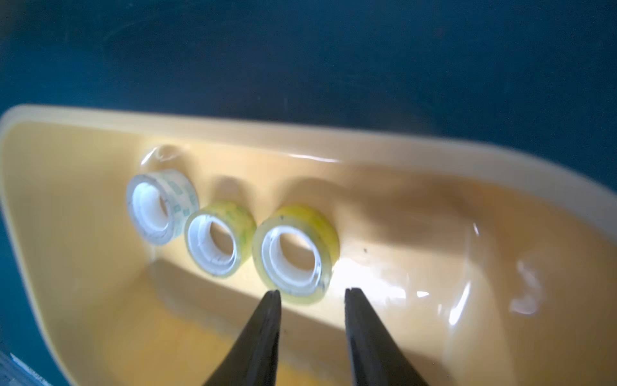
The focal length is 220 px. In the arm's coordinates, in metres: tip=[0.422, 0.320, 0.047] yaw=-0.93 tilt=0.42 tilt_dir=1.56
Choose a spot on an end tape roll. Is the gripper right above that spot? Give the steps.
End tape roll: pixel (303, 286)
Going straight down, the gripper lands at: (316, 291)
Offset right in the picture ≈ -0.008 m
Offset up in the picture ≈ -0.001 m
Picture right, in the arm's axes = (cos(yaw), sin(yaw)) = (cos(-0.93), sin(-0.93)) = (0.598, -0.802)
Picture up, in the arm's axes = (-sin(yaw), cos(yaw)) = (0.802, 0.598)
Move = offset right × picture right + offset up × picture up = -0.008 × (0.598, -0.802) + (-0.001) × (0.802, 0.598) = (-0.006, 0.006) m
Goal = tip + move = (0.422, 0.320) + (-0.006, 0.006) = (0.416, 0.326) m
Distance to move = √((-0.006)² + 0.006²) = 0.008 m
Lined up (within 0.02 m)? 0.008 < 0.02, so yes
